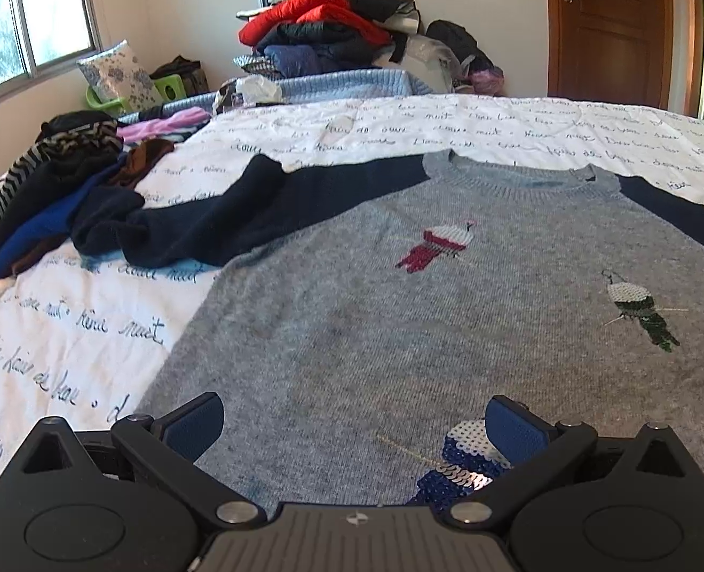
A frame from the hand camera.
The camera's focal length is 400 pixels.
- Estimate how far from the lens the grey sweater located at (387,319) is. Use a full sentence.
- The estimated depth of the grey sweater located at (387,319) from the camera is 9.1 inches.
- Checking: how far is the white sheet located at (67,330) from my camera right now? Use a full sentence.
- The white sheet located at (67,330) has a depth from the camera of 10.5 inches.
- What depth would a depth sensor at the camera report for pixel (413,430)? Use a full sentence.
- The camera's distance to pixel (413,430) comes out to 6.8 inches.
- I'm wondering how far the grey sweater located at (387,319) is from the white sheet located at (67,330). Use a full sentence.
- As the crow flies, the white sheet located at (67,330) to the grey sweater located at (387,319) is 10.2 inches.
